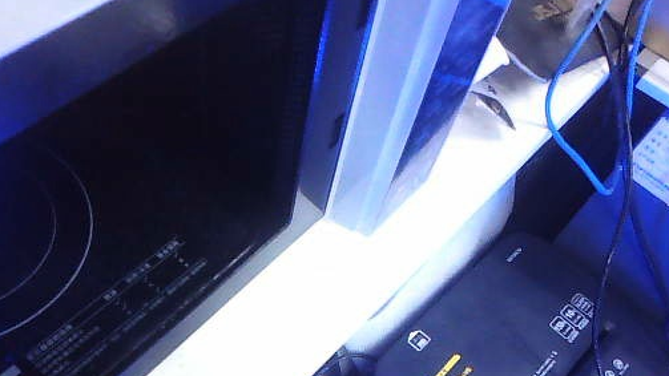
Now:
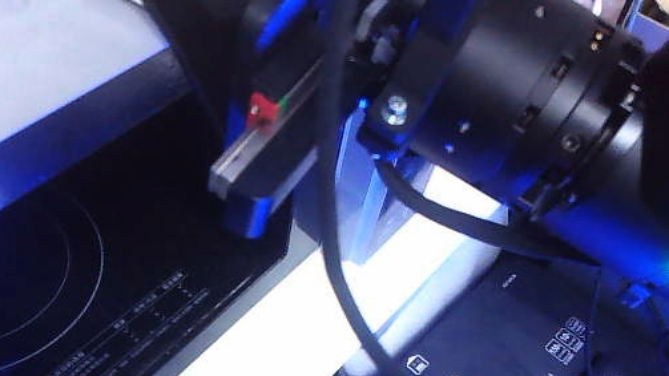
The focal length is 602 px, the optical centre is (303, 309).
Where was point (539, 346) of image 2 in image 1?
[543, 322]
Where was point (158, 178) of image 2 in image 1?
[153, 138]
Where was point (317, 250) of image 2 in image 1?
[322, 219]
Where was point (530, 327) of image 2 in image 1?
[534, 303]
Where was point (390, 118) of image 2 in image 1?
moved
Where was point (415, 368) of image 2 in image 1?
[416, 344]
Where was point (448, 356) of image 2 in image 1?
[450, 332]
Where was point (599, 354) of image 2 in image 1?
[604, 332]
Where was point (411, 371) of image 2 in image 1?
[412, 347]
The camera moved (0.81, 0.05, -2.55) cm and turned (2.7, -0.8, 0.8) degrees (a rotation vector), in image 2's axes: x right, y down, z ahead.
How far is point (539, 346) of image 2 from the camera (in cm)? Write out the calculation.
Same point in image 1: (543, 322)
Lens distortion: small
Corrected for the turn = (543, 322) rotated by (-2.7, 0.8, -0.8) degrees = (554, 347)
Parallax in x = 554 - 539 = 15 px
Pixels from centre = 554 - 303 = 251 px
Depth = (focal length * move right - pixels from centre * move ahead) / parallax = (602 * 0.81 - 251 * (-2.55)) / 15 = (487.62 - (-640.05)) / 15 = 1127.67 / 15 = 75.2 cm
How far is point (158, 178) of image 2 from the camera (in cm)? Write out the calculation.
Same point in image 1: (153, 138)
Lens distortion: small
Corrected for the turn = (153, 138) rotated by (-2.7, 0.8, -0.8) degrees = (162, 171)
Parallax in y = 171 - 178 = -7 px, too small to triangulate
Estimated depth ≈ 43.8 cm
